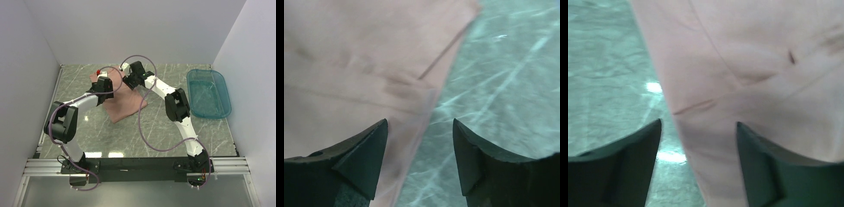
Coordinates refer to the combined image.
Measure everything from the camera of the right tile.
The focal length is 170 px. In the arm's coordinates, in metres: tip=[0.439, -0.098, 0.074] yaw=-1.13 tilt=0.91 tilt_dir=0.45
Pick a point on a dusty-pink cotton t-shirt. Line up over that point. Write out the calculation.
Dusty-pink cotton t-shirt: pixel (761, 65)
Going straight down, the gripper lands at: (701, 120)
Error right in the image ~ 0.073 m
Error up in the image ~ 0.068 m
Image right, in the arm's axes = (cos(yaw), sin(yaw)) = (cos(-1.13), sin(-1.13)) = (0.427, -0.904)
Image up, in the arm's axes = (-sin(yaw), cos(yaw)) = (0.904, 0.427)
Move = error right * image right + error up * image up = 0.073 * (0.427, -0.904) + 0.068 * (0.904, 0.427) = (0.093, -0.037) m
Goal = tip + move = (0.439, -0.098) + (0.093, -0.037) = (0.532, -0.135) m
Length of the move = sqrt(0.093**2 + (-0.037)**2) = 0.100 m
Lined up already (within 0.02 m)? 0.100 >= 0.02, so no
